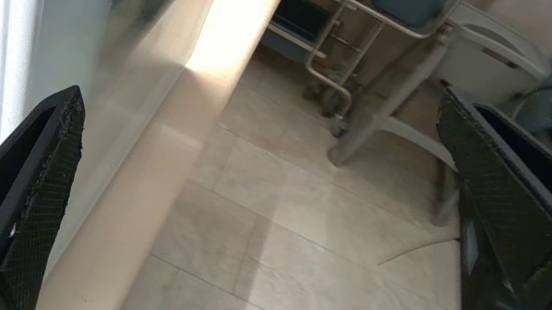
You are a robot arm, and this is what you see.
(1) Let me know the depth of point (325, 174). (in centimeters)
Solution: 198.5 centimeters
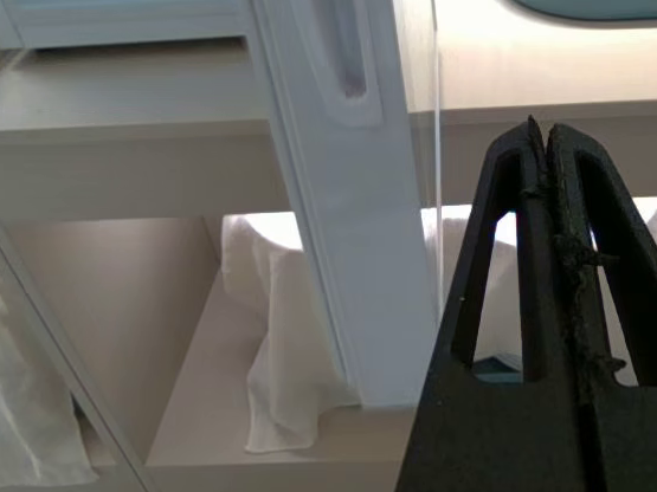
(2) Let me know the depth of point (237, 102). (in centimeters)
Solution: 62.1 centimeters
